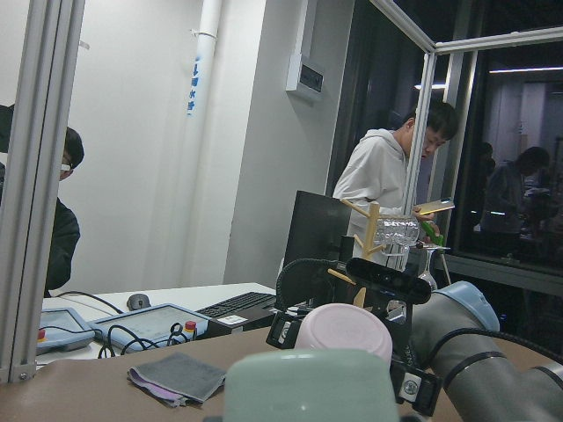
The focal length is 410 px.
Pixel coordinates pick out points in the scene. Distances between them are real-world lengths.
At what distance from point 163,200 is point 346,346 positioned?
2.832 metres

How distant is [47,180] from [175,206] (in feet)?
7.242

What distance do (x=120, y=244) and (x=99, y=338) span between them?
6.258 feet

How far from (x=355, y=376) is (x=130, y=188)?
286.9 cm

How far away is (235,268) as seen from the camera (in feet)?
8.757

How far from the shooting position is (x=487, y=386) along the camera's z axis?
1.380 feet

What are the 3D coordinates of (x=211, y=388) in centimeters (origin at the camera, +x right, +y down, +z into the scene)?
(-11.1, 27.5, 64.3)

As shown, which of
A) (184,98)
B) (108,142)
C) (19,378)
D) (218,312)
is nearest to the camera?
(19,378)

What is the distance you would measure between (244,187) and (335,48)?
53.87 inches

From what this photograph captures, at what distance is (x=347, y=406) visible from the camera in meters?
0.131

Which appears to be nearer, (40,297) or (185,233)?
(40,297)

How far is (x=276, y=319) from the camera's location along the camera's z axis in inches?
14.16

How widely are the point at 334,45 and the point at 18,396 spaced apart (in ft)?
10.116

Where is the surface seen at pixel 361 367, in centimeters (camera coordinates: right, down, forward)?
(2.7, 5.2, 13.8)

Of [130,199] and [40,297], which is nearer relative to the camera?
[40,297]

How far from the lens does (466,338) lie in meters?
0.459

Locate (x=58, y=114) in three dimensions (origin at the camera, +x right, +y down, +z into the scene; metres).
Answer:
(-0.309, -0.137, 0.566)

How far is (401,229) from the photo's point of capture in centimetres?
102.1

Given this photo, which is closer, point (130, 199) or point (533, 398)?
point (533, 398)

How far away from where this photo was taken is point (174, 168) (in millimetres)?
2915

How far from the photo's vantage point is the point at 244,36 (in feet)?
8.457

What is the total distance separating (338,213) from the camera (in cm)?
135.2

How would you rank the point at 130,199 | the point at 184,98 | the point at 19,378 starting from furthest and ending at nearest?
1. the point at 184,98
2. the point at 130,199
3. the point at 19,378
